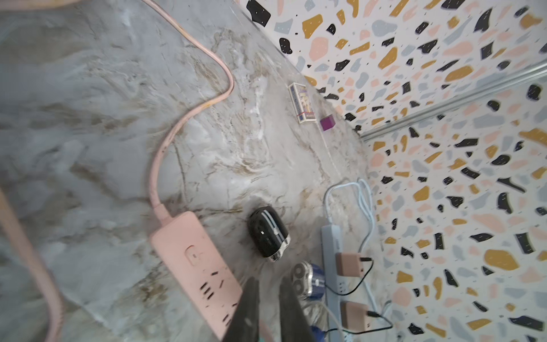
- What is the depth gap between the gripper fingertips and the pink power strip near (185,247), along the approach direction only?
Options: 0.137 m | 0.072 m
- 0.072 m
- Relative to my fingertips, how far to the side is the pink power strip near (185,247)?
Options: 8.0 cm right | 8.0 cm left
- 8.0 cm left
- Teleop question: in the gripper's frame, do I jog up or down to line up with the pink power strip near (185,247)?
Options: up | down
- down
